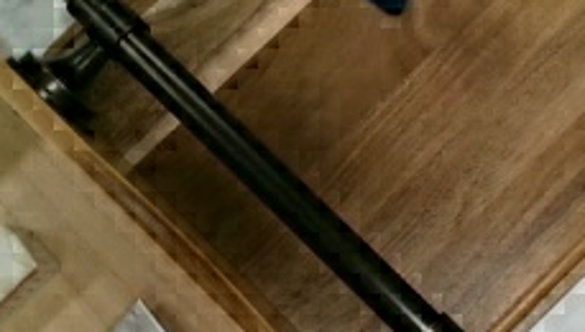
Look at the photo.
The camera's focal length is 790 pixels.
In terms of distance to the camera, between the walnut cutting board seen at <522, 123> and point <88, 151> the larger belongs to the walnut cutting board seen at <522, 123>.
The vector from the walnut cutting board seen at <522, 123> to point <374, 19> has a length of 10.6 cm.
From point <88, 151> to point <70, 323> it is 11.5 cm.
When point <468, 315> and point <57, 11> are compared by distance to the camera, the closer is point <468, 315>.
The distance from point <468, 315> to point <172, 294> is 16.2 cm.
